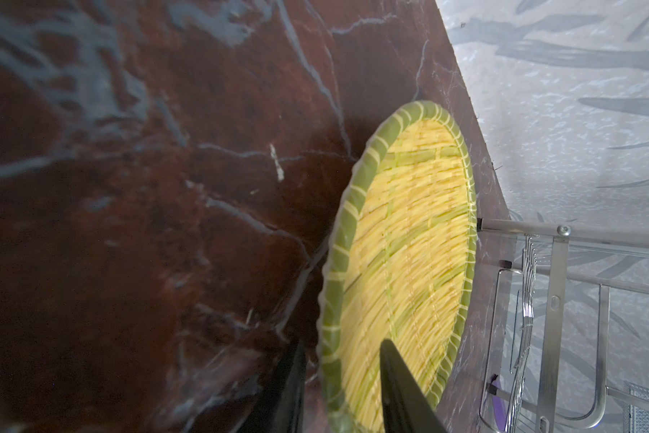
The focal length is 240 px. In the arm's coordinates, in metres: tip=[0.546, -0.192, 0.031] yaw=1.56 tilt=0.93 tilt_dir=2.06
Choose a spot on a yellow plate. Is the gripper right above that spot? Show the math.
Yellow plate: at (404, 262)
Where the gripper would land: (342, 356)
Error right in the image ≈ 0.065 m
Error up in the image ≈ 0.020 m
Image right, in the arm's axes = (cos(yaw), sin(yaw)) = (cos(1.56), sin(1.56)) = (0.011, 1.000)
Image up, in the arm's axes = (-sin(yaw), cos(yaw)) = (-1.000, 0.011)
Move = error right × image right + error up × image up = 0.065 × (0.011, 1.000) + 0.020 × (-1.000, 0.011) = (-0.019, 0.065) m
New position = tip + move = (0.546, -0.192) + (-0.019, 0.065) = (0.527, -0.127) m
Length of the move = √((-0.019)² + 0.065²) = 0.068 m
Lined up (within 0.02 m)? 0.068 ≥ 0.02, so no
